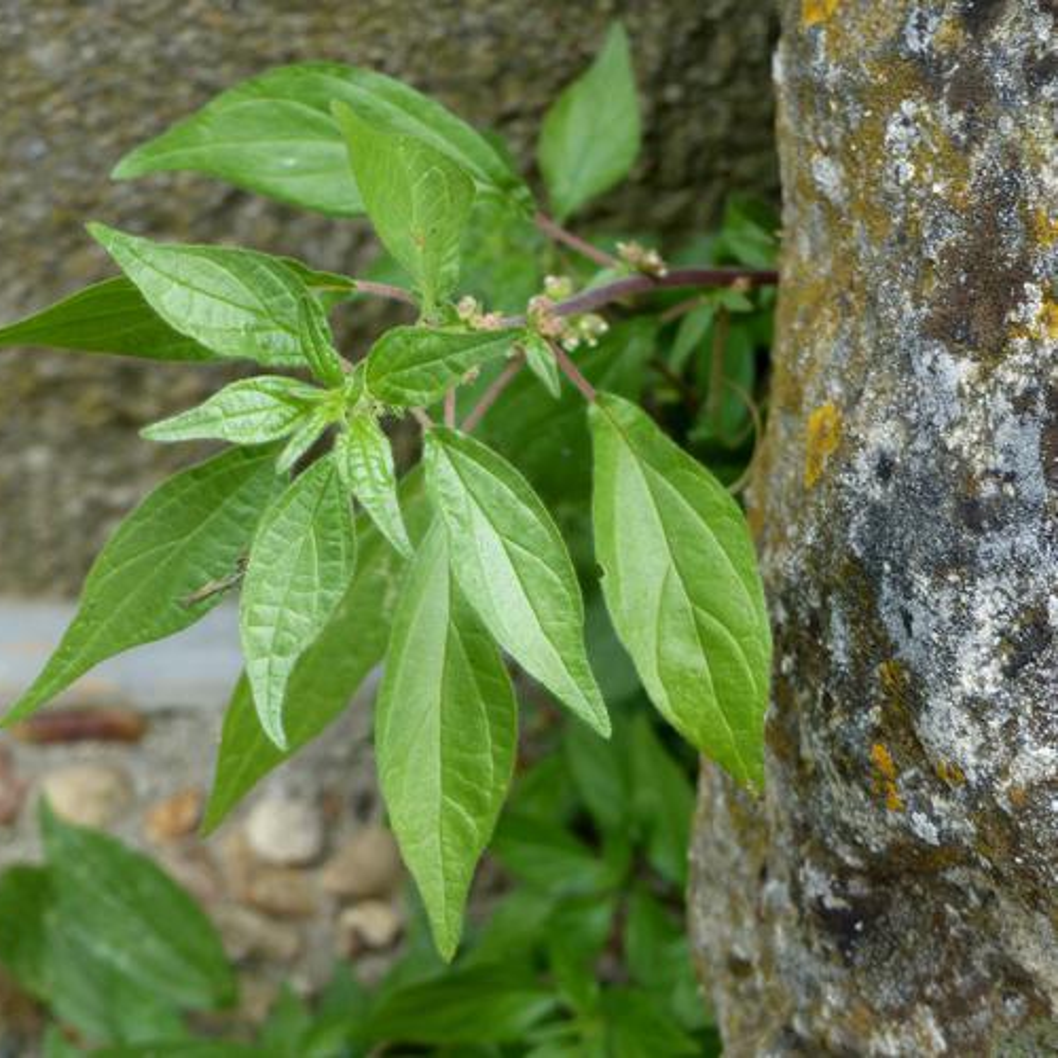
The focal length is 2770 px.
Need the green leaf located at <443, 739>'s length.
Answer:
2.1 inches
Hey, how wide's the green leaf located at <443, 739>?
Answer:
0.7 inches
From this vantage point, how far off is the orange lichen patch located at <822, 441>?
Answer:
13.5 inches
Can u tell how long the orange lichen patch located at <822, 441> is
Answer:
0.4 inches
